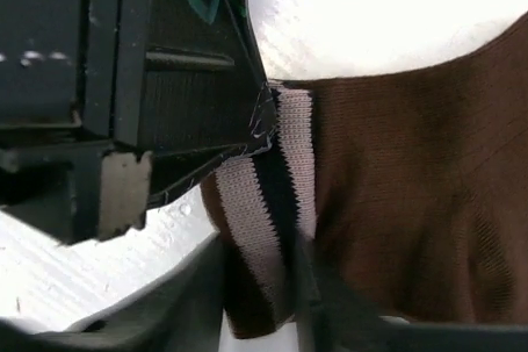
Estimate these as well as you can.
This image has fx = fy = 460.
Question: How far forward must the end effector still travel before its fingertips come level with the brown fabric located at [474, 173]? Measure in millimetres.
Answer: 19 millimetres

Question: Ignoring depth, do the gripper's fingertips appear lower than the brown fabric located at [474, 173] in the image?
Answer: yes

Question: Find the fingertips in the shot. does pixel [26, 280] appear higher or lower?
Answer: lower

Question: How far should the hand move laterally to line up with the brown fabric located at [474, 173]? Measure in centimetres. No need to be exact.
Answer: right 7 centimetres

